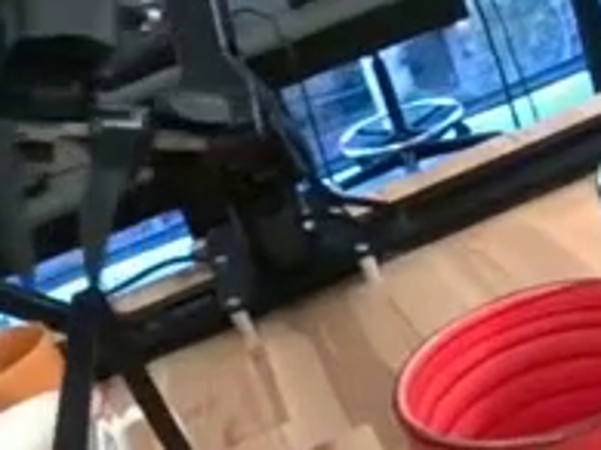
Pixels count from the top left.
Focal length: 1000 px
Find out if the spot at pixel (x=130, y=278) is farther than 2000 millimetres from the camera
No.
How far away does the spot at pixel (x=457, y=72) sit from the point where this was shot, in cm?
367.8 centimetres.
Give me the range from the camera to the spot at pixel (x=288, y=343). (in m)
0.721 metres.
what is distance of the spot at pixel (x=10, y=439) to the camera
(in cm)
49.8 centimetres.
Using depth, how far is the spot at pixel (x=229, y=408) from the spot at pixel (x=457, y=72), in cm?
314.7 centimetres.
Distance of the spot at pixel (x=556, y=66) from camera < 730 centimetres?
Yes.
